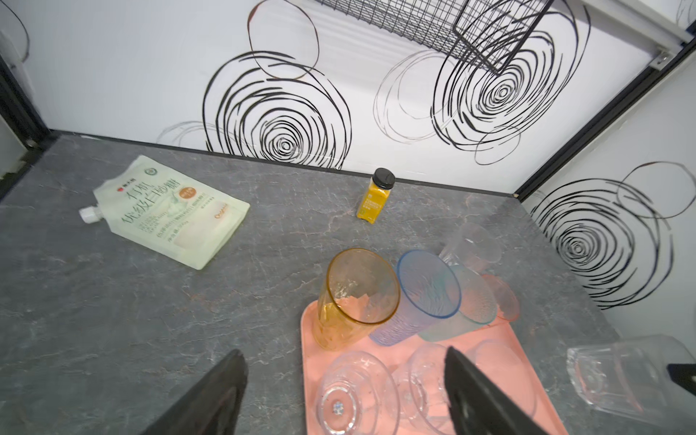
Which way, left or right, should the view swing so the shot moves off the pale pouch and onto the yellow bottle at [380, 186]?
right
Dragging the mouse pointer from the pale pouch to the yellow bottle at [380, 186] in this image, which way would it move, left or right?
right
